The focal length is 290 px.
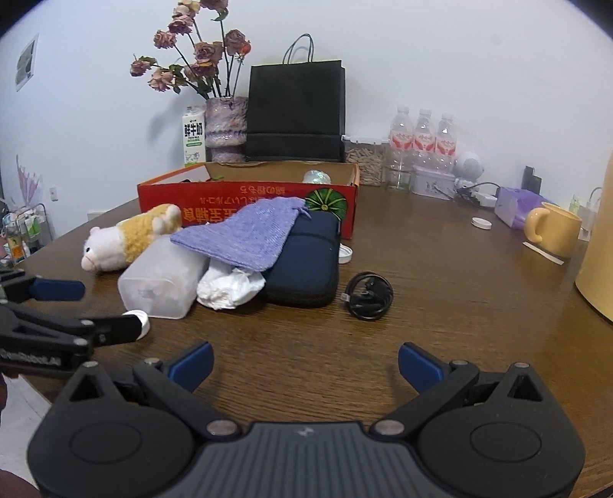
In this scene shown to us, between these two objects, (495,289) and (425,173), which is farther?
(425,173)

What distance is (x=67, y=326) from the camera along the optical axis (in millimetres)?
112

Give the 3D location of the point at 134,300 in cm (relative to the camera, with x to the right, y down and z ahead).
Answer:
(-14.6, 2.1, 20.9)

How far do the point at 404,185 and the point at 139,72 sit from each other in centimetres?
83.1

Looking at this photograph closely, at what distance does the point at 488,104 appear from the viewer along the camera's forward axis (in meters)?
0.582

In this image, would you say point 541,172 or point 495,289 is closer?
point 495,289

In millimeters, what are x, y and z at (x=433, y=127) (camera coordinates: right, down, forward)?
(352, -415, 659)

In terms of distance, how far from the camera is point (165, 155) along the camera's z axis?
899 mm

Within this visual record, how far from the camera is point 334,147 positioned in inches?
26.10

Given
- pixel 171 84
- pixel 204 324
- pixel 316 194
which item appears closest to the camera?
pixel 204 324

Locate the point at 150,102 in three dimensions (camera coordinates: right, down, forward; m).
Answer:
(-0.588, -0.653, 0.804)

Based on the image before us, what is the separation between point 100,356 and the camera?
171 mm

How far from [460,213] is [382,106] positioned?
390mm

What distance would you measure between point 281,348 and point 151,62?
35.19 inches

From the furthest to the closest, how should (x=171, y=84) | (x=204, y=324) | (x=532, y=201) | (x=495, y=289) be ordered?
(x=171, y=84)
(x=532, y=201)
(x=495, y=289)
(x=204, y=324)

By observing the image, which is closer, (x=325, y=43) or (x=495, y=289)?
(x=495, y=289)

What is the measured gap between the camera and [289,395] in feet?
0.529

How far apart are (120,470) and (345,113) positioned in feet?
2.803

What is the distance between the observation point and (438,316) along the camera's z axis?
228 mm

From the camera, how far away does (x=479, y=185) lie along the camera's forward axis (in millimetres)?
659

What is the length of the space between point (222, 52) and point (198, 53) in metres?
0.064

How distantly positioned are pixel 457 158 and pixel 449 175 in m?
0.107

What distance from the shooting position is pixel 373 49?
1.954 ft
